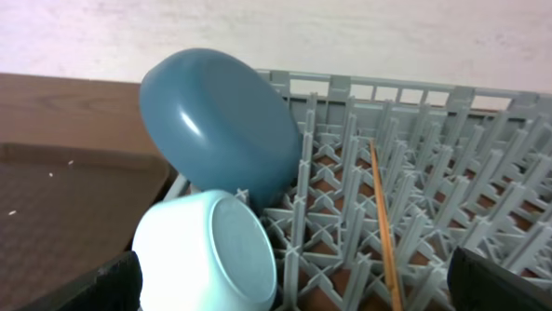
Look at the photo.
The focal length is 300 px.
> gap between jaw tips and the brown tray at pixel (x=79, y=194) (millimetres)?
Approximately 395 millimetres.
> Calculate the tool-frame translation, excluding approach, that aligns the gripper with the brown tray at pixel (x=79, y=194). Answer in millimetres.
Left: 275 millimetres, then down: 120 millimetres.
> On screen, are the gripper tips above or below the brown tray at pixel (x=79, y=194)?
Below.
